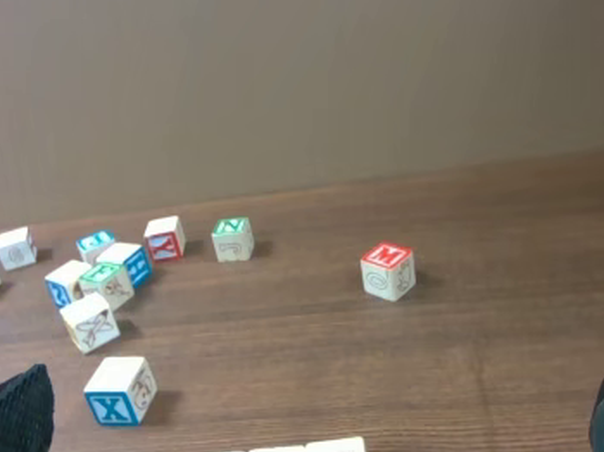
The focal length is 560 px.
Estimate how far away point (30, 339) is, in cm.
45.2
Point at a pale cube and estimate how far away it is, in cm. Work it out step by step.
Location: (123, 389)
Endpoints: (85, 391), (156, 391)
Size in the image = 156 − 85 = 71 px
Physical size ≈ 4.4 cm
Distance from the camera = focal length × physical size ÷ size in the image = 560 × 4.4 ÷ 71 = 34.7 cm
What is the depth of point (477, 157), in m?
0.623
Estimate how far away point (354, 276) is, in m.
0.462
